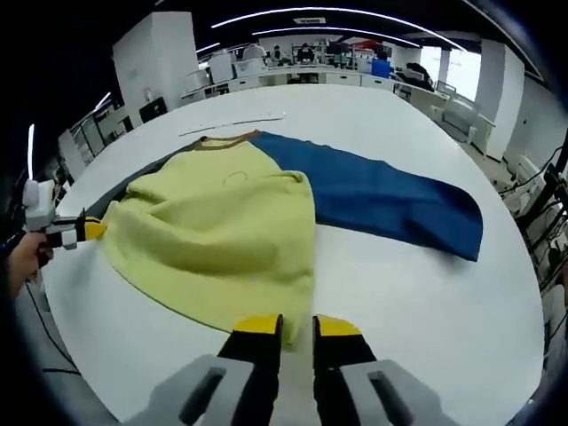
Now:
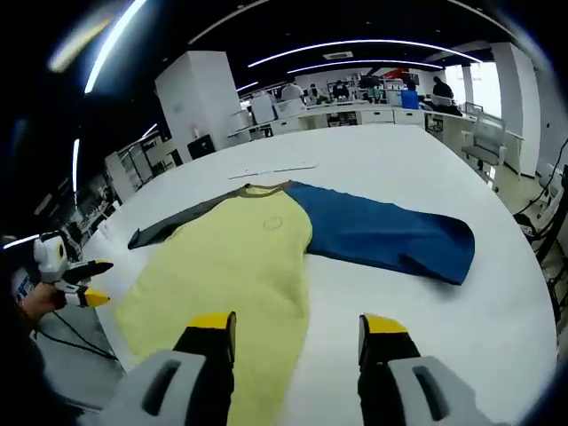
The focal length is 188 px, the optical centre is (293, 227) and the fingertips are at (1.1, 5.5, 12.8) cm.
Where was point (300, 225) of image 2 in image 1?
[272, 182]
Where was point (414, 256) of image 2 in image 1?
[422, 224]
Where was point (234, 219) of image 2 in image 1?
[188, 175]
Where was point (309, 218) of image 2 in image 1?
[283, 173]
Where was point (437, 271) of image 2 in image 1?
[447, 242]
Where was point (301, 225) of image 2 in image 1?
[273, 182]
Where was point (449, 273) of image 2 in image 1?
[460, 246]
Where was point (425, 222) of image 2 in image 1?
[424, 186]
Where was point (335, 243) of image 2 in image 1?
[320, 204]
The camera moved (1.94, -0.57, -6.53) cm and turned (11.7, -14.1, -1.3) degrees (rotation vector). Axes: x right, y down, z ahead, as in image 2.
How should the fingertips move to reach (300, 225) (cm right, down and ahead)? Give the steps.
Match in image 1: (272, 182)
Lens distortion: small
Corrected for the turn = (272, 182) rotated by (-11.7, 14.1, 1.3) degrees = (319, 221)
Parallax in x = 319 - 300 = 19 px
Pixels from centre = 319 - 293 = 26 px
Depth = (focal length · move right - pixels from centre · move ahead) / parallax = (188 · 1.94 - 26 · (-6.53)) / 19 = (364.72 - (-169.78)) / 19 = 534.5 / 19 = 28.1 cm
Right of the camera = (x - centre x) · depth / focal length = (300 - 293) · 28.1 / 188 = 1.0 cm
Down from the camera = (y - centre y) · depth / focal length = (225 - 227) · 28.1 / 188 = -0.3 cm
From the fingertips = (right, down, depth) - fingertips = (1.0, -0.3, 28.1) - (1.1, 5.5, 12.8) = (-0.1, -5.8, 15.3) cm
Between the fingers? no
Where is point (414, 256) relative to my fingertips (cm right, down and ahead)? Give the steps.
Match in image 1: (422, 224)
Lens distortion: noticeable, but triangulation still works here
Corrected for the turn = (422, 224) rotated by (-11.7, 14.1, 1.3) degrees = (510, 272)
Parallax in x = 510 - 414 = 96 px
Pixels from centre = 510 - 293 = 217 px
Depth = (focal length · move right - pixels from centre · move ahead) / parallax = (188 · 1.94 - 217 · (-6.53)) / 96 = (364.72 - (-1417.01)) / 96 = 1781.73 / 96 = 18.6 cm
Right of the camera ≈ 14.2 cm
Down from the camera ≈ 3.5 cm
From the fingertips = (right, down, depth) - fingertips = (14.2, 3.5, 18.6) - (1.1, 5.5, 12.8) = (13.1, -2.0, 5.8) cm
Between the fingers? no
